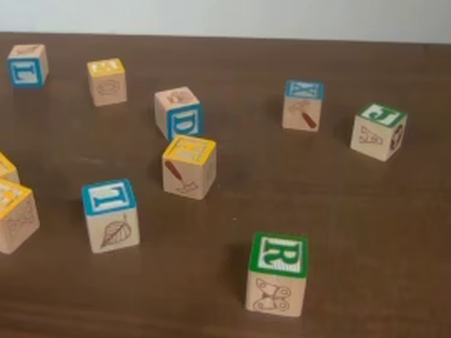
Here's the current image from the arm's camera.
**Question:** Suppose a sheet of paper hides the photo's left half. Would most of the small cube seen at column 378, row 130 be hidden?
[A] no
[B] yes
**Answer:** A

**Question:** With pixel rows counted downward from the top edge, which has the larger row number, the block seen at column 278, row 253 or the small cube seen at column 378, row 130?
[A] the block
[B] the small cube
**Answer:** A

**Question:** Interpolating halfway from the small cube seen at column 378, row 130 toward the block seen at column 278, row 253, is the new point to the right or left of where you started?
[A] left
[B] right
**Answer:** A

